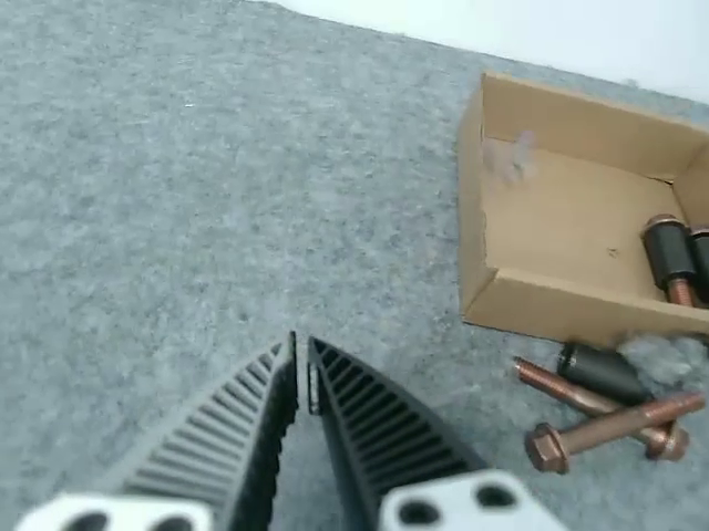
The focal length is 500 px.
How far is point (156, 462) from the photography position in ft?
0.28

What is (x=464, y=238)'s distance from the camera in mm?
248

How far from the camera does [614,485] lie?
0.20m

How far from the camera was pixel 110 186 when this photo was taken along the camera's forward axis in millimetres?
241

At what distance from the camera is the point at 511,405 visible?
21.0cm

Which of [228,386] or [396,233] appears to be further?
[396,233]

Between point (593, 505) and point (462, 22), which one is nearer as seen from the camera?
point (593, 505)

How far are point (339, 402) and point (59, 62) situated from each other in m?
0.28

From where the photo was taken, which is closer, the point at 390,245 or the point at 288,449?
the point at 288,449

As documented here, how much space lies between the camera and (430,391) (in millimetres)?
208

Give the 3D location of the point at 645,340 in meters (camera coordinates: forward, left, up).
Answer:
(0.219, -0.128, -0.029)

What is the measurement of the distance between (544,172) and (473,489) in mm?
280

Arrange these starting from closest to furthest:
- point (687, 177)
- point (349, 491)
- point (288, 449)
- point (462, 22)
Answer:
1. point (349, 491)
2. point (288, 449)
3. point (687, 177)
4. point (462, 22)

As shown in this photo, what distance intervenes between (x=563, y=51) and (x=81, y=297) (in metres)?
0.41

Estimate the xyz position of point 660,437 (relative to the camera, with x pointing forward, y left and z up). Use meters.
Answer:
(0.196, -0.121, -0.064)

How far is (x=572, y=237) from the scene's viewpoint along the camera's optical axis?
289 millimetres

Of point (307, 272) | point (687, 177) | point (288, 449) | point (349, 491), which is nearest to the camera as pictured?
point (349, 491)

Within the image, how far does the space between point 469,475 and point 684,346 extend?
0.18m

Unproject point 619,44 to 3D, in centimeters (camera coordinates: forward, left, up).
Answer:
(41.1, -21.9, 18.7)

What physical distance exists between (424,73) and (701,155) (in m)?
0.18

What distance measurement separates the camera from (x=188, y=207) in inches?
9.48

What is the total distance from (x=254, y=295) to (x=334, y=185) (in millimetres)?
81

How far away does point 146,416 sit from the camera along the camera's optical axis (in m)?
0.18
